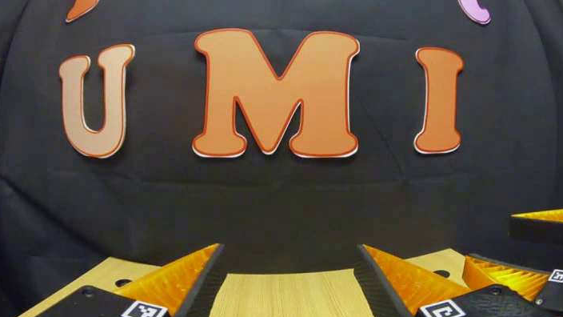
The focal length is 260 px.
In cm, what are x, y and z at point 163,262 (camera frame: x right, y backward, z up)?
(-35.8, -66.2, -36.6)

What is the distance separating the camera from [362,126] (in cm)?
58.7

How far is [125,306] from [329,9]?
703mm

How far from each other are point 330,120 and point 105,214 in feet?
2.317

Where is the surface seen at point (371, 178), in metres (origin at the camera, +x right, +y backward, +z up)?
(0.228, -0.621, -0.059)

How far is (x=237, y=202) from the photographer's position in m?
0.629

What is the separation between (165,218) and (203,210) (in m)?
0.119

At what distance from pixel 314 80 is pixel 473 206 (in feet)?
2.332

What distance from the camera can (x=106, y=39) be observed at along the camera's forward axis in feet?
1.629

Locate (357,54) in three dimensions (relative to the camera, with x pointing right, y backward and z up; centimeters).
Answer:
(18.4, -54.9, 28.1)

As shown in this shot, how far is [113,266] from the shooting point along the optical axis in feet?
2.091

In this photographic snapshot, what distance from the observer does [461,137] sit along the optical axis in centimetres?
60.4

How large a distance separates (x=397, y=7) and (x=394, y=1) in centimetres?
2.3

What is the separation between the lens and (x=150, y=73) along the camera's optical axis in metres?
0.534

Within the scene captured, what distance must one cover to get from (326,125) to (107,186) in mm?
622

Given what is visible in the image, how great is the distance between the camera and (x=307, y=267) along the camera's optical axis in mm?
681

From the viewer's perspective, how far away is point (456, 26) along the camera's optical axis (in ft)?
1.715

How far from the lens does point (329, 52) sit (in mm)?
550
